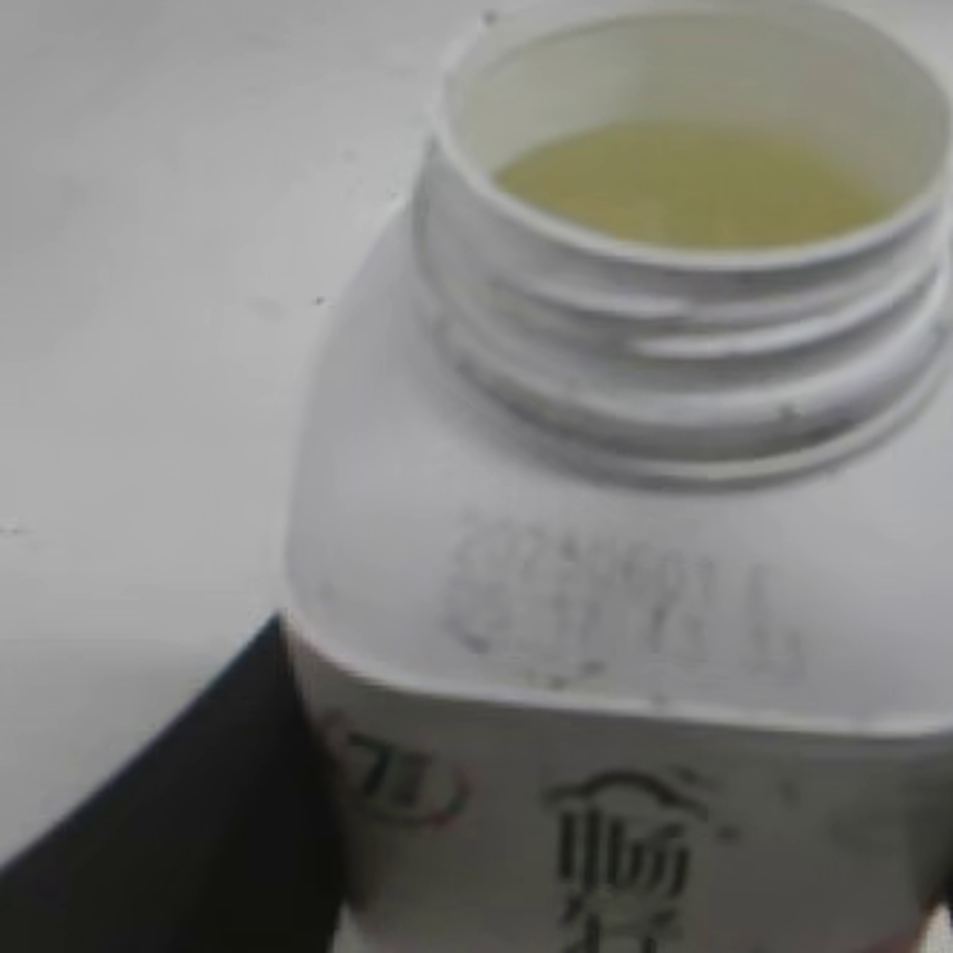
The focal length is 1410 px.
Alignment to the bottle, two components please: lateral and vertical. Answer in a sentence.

The move is 0.000 metres to the right and 0.026 metres up.

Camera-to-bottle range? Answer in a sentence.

It's about 0.087 metres away.

